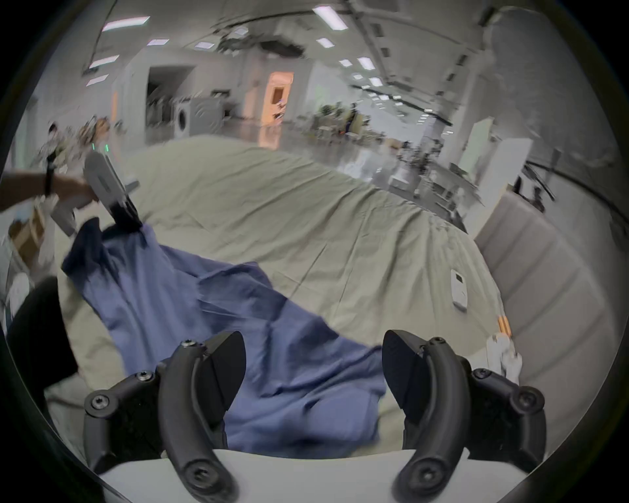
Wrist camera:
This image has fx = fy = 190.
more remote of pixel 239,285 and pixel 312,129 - pixel 312,129
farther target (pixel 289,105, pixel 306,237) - pixel 289,105
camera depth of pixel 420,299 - 35.6 cm
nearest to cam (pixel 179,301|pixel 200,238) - pixel 179,301
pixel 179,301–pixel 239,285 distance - 10.1 cm
